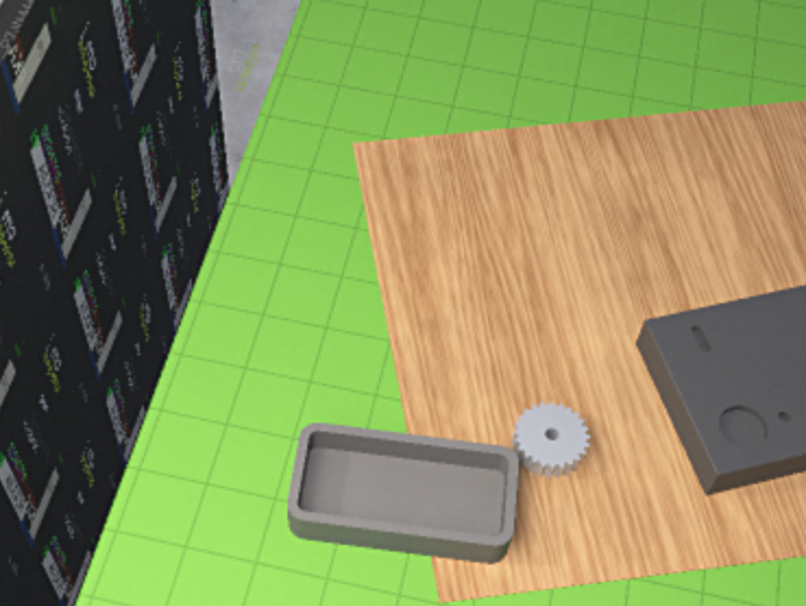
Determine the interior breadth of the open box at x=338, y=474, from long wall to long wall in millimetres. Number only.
55
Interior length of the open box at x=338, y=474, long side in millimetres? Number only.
121
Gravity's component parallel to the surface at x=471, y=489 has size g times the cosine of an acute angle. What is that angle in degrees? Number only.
90
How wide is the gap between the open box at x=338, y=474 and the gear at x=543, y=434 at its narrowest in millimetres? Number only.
9
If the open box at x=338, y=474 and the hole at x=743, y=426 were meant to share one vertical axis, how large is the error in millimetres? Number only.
212
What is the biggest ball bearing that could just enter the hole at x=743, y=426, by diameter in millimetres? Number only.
30
